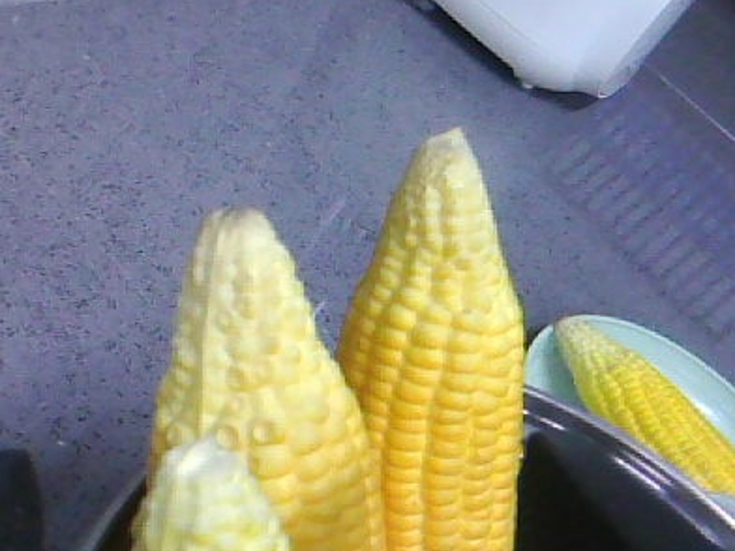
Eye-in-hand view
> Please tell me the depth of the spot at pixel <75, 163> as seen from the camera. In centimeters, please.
44.8 centimeters
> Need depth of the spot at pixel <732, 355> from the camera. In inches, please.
25.6 inches
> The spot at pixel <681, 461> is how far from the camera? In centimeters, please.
46.4 centimeters
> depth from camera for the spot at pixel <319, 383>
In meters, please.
0.163 meters
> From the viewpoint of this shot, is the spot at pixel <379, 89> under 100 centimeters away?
yes
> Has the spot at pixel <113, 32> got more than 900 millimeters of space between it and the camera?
no
